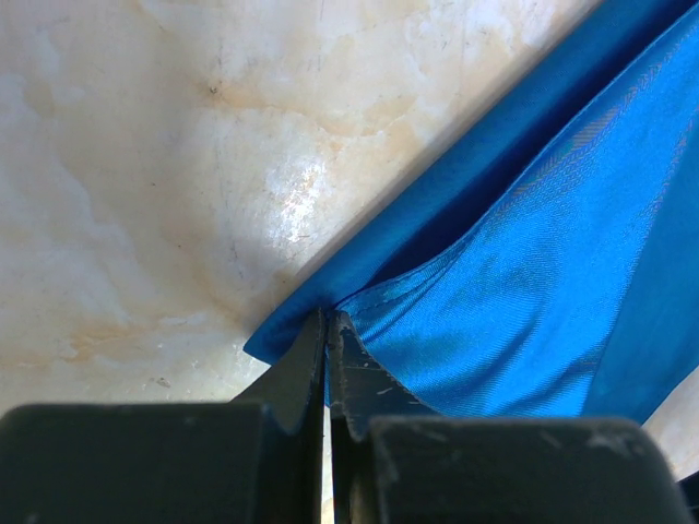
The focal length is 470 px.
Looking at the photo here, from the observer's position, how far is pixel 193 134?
0.116 metres

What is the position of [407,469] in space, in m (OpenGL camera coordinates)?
(0.004, -0.014, -0.031)

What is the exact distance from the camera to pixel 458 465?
31 millimetres

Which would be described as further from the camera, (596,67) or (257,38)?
(596,67)

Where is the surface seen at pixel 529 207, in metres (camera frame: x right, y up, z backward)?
(0.066, 0.020, -0.176)

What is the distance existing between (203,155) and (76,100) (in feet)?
0.099

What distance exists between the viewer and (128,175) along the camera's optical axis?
0.367 ft

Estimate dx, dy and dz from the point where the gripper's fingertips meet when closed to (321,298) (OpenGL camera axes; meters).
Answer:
(-0.002, 0.008, -0.001)

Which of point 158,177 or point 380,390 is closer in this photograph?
point 380,390

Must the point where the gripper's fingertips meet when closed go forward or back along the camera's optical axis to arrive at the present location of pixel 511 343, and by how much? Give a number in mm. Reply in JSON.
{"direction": "forward", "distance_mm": 56}

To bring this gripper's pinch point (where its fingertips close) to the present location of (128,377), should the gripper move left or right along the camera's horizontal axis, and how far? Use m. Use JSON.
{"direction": "left", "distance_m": 0.056}

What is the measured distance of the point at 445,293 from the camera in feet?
0.570

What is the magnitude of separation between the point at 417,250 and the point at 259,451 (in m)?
0.130

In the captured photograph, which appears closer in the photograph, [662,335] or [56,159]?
[56,159]

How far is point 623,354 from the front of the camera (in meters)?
0.258

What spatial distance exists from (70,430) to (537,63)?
0.169m

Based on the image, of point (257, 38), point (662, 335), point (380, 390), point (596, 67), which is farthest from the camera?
point (662, 335)

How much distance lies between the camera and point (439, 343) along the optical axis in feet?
0.604

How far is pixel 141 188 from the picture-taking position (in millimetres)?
114

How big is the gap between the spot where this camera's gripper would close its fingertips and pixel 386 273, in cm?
2.5

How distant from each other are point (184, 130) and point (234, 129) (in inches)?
0.50

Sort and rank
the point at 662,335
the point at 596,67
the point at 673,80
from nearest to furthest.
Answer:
1. the point at 596,67
2. the point at 673,80
3. the point at 662,335

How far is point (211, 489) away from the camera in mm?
30

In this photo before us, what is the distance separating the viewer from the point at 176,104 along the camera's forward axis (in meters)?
0.111

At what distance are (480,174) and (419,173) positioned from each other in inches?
0.86

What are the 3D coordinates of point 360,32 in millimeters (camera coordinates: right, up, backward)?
(3, 61, -126)

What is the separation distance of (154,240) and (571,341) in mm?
195
